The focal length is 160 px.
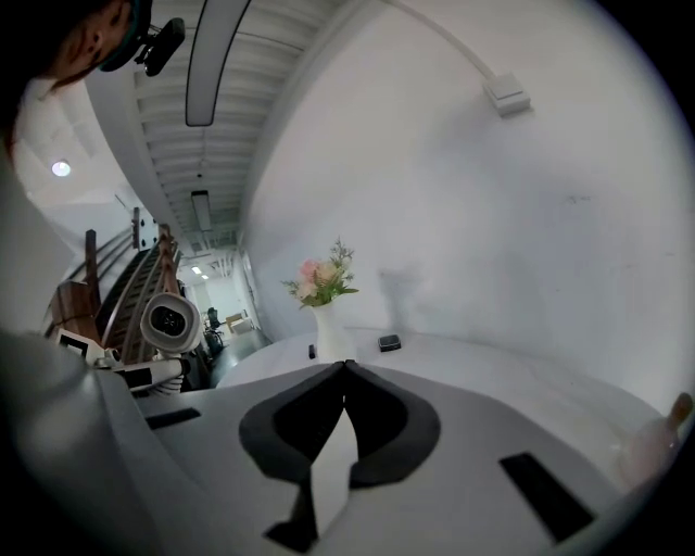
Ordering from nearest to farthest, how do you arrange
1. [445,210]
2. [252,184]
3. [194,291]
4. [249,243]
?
[445,210] → [252,184] → [249,243] → [194,291]

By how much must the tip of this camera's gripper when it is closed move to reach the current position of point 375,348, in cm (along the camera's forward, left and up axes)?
(40.2, -10.3, -16.6)

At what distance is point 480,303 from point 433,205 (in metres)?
0.287

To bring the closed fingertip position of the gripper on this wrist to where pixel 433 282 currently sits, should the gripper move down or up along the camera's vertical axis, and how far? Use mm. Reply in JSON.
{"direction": "up", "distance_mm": 47}

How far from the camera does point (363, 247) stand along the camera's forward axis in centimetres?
62.1

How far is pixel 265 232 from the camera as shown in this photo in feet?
4.952

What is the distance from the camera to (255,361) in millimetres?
588

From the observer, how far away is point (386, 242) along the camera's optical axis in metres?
0.540

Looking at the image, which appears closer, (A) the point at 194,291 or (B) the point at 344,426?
(B) the point at 344,426

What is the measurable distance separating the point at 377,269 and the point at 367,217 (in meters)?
0.195

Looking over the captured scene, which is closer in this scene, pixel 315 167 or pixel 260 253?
pixel 315 167

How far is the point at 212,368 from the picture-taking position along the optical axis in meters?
2.136

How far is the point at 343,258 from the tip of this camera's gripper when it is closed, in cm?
25.7

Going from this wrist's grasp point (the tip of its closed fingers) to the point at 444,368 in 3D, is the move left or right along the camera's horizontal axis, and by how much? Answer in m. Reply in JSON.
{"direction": "right", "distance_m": 0.239}

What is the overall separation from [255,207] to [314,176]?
127.0cm

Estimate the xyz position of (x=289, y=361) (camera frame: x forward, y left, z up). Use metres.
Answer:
(0.549, 0.207, -0.294)

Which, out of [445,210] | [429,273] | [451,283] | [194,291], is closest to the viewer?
[445,210]

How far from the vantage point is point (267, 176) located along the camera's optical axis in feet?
3.909

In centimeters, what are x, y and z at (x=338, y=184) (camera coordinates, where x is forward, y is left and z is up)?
(62.9, 3.2, 40.7)

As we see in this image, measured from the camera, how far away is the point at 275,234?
4.291ft

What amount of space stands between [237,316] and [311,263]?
15.039 ft

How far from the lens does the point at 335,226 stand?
715 millimetres

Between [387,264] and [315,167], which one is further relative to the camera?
[315,167]

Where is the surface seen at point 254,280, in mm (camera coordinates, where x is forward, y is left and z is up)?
(2590, 1556, 4)

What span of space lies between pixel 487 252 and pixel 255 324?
476.5cm

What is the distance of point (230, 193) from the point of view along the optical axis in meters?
2.011

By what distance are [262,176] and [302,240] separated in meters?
0.955
